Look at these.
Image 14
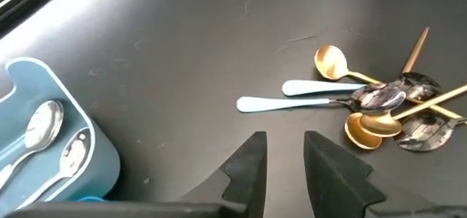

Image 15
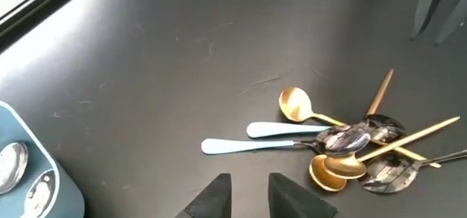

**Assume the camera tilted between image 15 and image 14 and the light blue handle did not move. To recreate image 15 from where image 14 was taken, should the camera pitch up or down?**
up

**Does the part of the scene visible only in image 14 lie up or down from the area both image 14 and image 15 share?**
down

